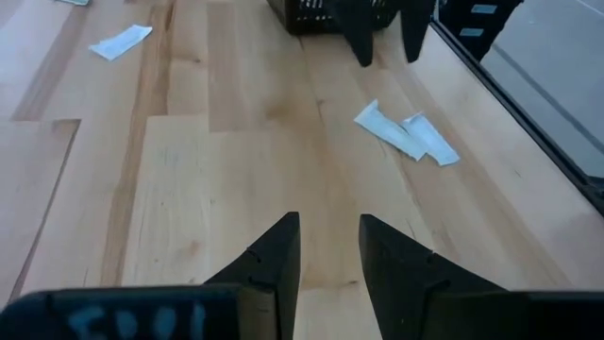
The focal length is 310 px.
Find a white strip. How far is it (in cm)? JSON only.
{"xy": [372, 119], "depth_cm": 25.2}
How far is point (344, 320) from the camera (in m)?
0.153
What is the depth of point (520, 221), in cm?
20.7
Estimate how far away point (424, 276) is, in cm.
6.4
